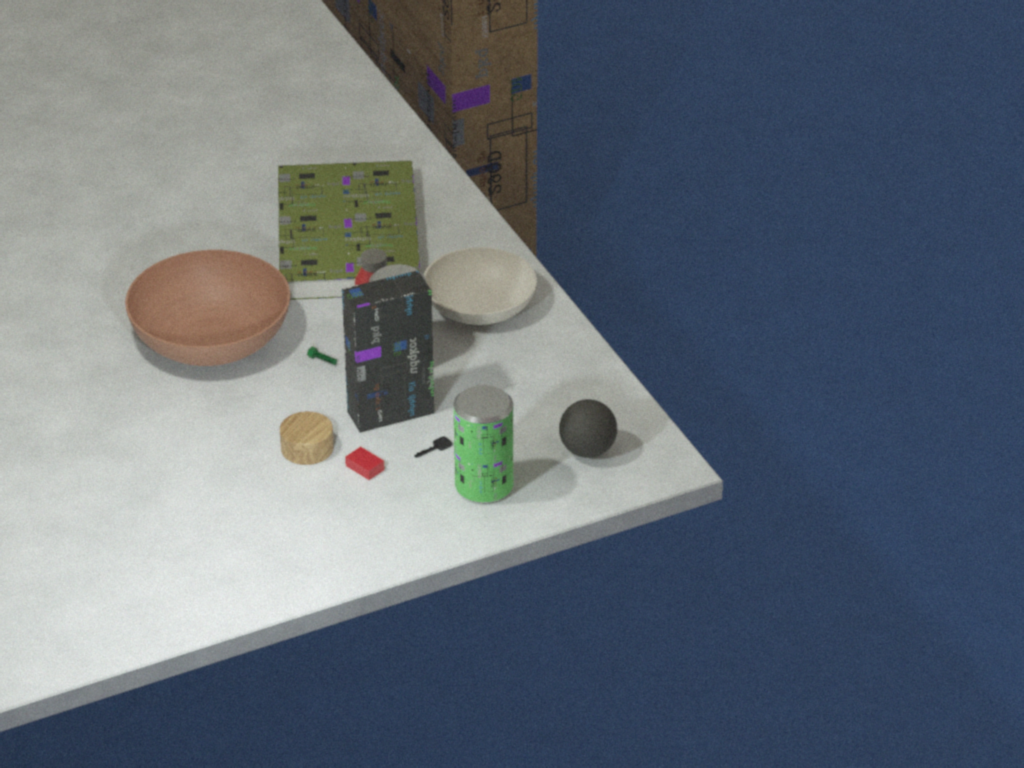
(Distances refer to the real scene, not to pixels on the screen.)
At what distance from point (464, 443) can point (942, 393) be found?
1886 millimetres

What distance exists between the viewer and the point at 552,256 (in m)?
5.350

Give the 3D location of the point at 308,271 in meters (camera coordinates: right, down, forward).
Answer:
(-0.247, -0.136, 3.666)

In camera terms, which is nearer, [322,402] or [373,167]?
[322,402]

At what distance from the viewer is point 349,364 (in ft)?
11.268

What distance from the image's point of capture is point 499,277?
145.07 inches

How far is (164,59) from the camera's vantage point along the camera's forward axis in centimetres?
409.7

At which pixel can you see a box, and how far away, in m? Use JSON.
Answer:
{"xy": [388, 350], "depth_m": 3.411}

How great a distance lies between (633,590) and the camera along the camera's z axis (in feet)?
15.288

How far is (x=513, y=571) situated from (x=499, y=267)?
109.7 cm

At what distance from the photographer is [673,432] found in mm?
3468

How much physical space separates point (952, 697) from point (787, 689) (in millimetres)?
243

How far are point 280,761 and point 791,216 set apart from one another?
1603mm

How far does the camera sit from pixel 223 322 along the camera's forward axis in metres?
3.626

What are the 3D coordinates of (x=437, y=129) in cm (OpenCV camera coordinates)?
(-12.1, -41.3, 490.7)

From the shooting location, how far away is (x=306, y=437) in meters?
3.412

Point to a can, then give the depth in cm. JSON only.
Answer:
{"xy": [483, 443], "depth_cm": 331.1}

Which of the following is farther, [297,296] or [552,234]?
[552,234]
